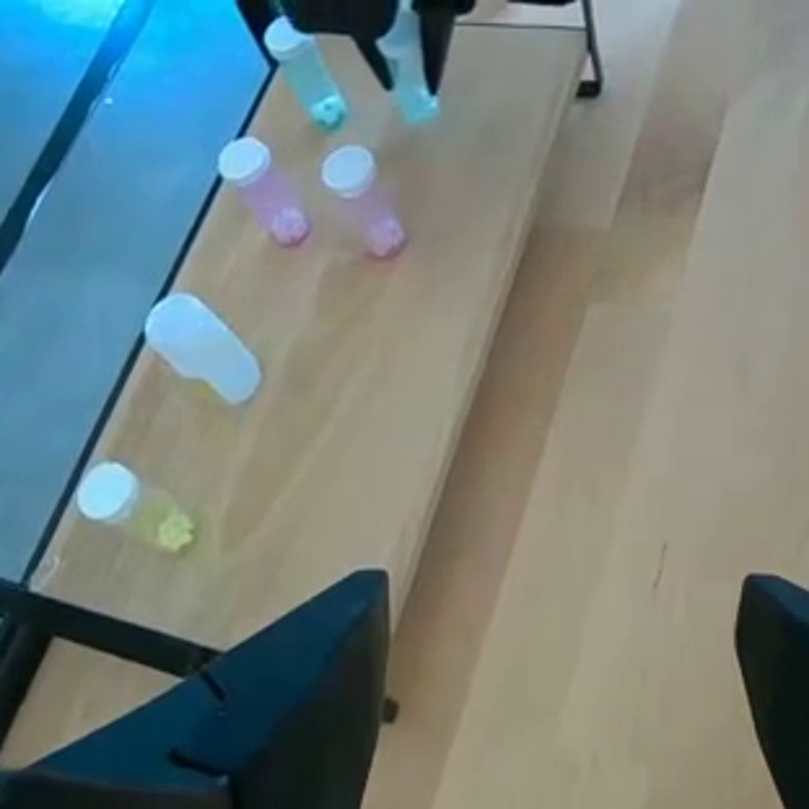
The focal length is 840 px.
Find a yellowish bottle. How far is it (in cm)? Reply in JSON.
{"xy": [133, 506], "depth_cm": 37.6}
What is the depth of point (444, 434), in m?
0.415
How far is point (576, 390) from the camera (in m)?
0.458
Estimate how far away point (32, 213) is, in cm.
184.9
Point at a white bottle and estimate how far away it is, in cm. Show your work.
Pixel: (200, 348)
Opposite edges: (154, 306), (253, 394)
Span in pixels = sqrt((253 - 154)^2 + (394 - 306)^2) = 132 px
True span: about 6.7 cm
Distance = focal length * true span / span in pixels = 840 * 6.7 / 132 = 42.6 cm
